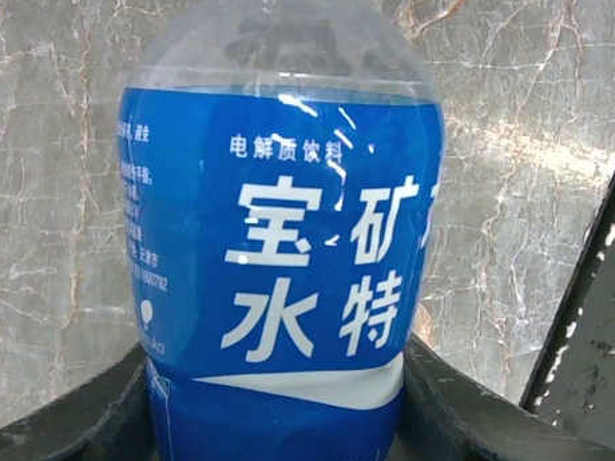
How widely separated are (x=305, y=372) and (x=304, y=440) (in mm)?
11

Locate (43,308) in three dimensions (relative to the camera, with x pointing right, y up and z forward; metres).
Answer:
(-0.125, -0.037, 0.267)

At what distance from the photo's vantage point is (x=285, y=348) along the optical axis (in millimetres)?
84

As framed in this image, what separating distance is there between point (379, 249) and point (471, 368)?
17.6 cm

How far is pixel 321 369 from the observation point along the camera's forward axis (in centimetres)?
8.6

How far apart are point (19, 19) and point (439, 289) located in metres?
0.23

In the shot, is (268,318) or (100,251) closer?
(268,318)

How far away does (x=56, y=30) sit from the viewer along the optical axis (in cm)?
26.7

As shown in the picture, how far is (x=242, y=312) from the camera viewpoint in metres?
0.08

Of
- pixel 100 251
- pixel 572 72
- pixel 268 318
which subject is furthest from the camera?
pixel 100 251

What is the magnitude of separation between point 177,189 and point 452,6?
200 millimetres

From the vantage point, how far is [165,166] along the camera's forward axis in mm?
81

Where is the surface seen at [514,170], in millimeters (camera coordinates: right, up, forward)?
(84, 24, 239)

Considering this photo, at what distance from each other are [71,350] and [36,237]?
56 mm

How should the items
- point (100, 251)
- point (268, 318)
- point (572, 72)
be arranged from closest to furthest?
point (268, 318) < point (572, 72) < point (100, 251)

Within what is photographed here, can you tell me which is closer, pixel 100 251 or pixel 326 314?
pixel 326 314

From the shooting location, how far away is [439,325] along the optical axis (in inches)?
9.57

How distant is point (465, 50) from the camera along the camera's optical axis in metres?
0.24

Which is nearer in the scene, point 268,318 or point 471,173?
point 268,318

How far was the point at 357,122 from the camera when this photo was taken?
0.08 m

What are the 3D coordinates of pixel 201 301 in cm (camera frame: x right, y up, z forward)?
(-1.5, -1.0, 8.2)

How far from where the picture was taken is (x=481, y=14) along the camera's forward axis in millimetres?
241
